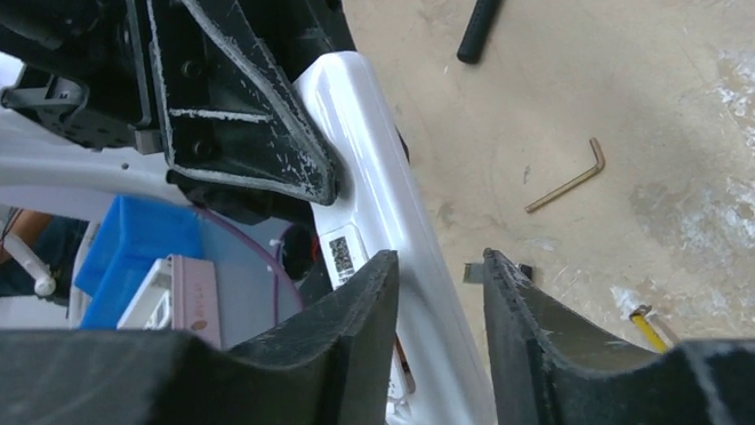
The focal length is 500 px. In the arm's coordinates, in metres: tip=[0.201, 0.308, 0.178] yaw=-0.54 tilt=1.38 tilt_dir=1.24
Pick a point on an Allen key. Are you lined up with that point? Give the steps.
Allen key: at (594, 169)
Going straight down, the gripper lands at: (439, 261)
Offset right in the picture ≈ -0.023 m, ignoring height (the point only appears right of the landing spot because of the viewpoint)
Offset up in the picture ≈ 0.095 m
Picture right, in the arm's axes = (cos(yaw), sin(yaw)) = (cos(-0.54), sin(-0.54)) = (0.858, -0.514)
Picture up, in the arm's axes = (-sin(yaw), cos(yaw)) = (0.514, 0.858)
Move = offset right × picture right + offset up × picture up = -0.023 × (0.858, -0.514) + 0.095 × (0.514, 0.858) = (0.029, 0.093) m
Goal = tip + move = (0.201, 0.308) + (0.029, 0.093) = (0.230, 0.401) m
Length of the move = √(0.029² + 0.093²) = 0.097 m
Lined up (within 0.02 m)? 0.097 ≥ 0.02, so no
